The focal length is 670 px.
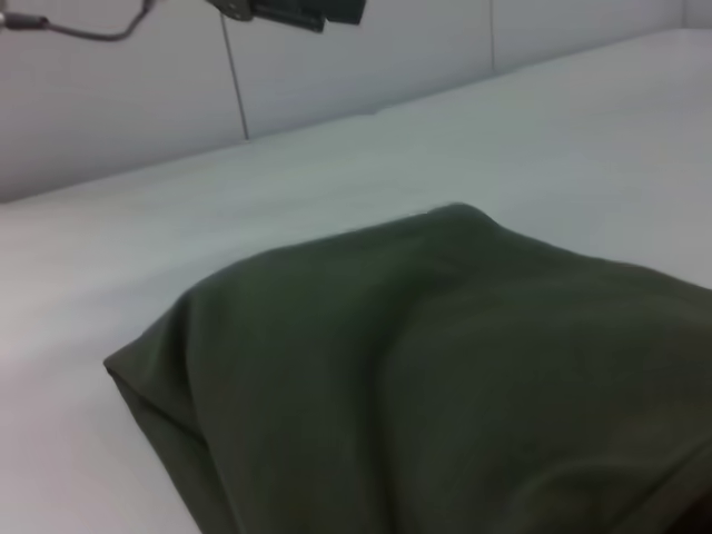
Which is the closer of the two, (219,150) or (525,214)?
(525,214)

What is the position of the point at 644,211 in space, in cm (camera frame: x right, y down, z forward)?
(19.4, -4.0, 46.7)

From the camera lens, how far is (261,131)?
0.838 metres

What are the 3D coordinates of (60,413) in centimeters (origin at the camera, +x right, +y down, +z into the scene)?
(-14.8, 7.0, 33.4)

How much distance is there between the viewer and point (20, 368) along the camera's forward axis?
0.388 meters

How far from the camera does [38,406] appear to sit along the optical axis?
0.343m

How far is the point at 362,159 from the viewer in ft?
2.234

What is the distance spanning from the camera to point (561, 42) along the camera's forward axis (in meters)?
1.029

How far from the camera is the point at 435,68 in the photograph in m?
0.931

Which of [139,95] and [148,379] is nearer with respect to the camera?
[148,379]

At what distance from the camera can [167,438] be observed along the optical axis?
0.300m

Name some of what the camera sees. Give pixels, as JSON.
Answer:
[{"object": "shirt", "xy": [446, 378]}]

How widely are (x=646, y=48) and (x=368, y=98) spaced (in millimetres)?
447

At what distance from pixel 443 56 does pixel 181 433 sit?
0.753 meters

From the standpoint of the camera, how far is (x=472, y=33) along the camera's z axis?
3.093 feet

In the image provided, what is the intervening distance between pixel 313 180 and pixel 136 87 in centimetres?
26.4

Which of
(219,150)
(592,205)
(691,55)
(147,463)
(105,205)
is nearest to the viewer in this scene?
(147,463)

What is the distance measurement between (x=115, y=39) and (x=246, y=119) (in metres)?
0.169
